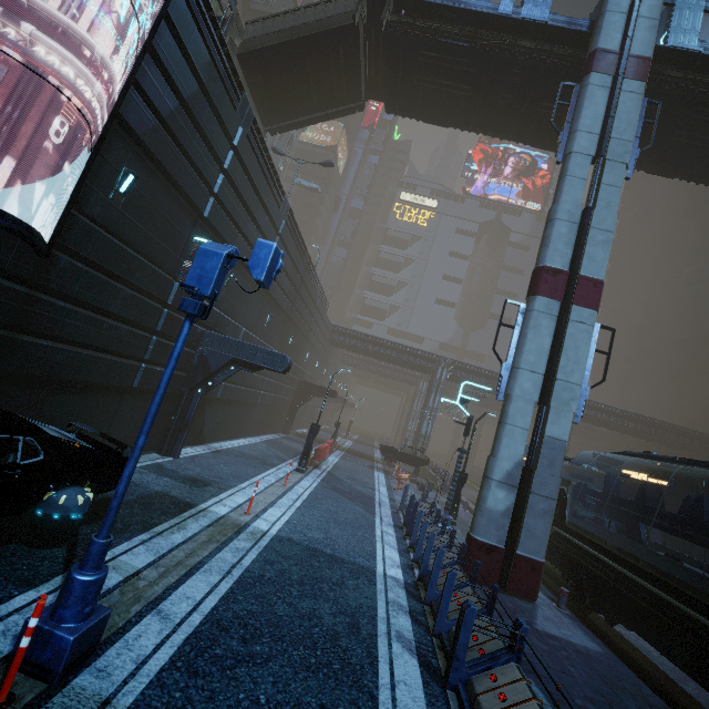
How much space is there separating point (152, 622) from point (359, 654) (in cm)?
322

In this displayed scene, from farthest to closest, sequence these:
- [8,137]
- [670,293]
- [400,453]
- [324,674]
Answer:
1. [670,293]
2. [400,453]
3. [8,137]
4. [324,674]

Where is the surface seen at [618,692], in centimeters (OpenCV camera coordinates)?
(525, 672, 704)

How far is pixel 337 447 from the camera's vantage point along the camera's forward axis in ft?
111

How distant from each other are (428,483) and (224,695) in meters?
19.3

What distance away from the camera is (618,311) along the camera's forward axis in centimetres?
7812

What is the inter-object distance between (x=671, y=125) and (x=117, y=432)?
84.5 feet

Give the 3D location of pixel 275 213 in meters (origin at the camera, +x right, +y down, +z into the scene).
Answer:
(-3.79, -6.76, 16.97)

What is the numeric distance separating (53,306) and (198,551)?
609 cm

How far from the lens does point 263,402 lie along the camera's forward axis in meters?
23.6

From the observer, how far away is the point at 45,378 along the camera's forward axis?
8086 mm

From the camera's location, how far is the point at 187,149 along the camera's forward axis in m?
10.2

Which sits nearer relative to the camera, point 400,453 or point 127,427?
point 127,427

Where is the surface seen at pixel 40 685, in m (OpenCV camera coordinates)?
(-3.26, 3.44, 3.68)

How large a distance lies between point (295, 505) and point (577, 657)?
8417 millimetres

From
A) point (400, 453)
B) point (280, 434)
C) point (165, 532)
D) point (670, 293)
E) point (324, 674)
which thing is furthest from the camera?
point (670, 293)

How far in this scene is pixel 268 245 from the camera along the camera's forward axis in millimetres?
4586

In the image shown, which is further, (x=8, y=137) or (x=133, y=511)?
(x=133, y=511)

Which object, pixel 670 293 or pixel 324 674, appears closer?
pixel 324 674

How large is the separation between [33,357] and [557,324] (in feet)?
46.2

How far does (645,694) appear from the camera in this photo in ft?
24.0

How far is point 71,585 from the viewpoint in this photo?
13.0ft

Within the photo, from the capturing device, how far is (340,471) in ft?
70.9
